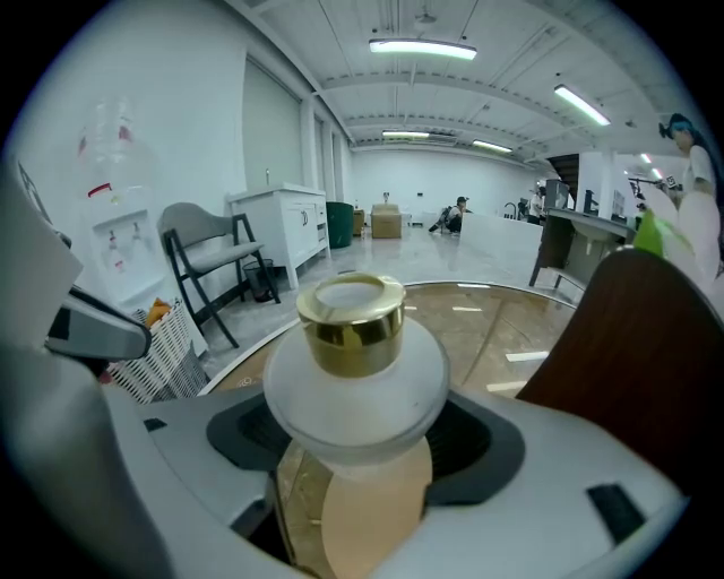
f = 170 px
- white cabinet visible?
= Yes.
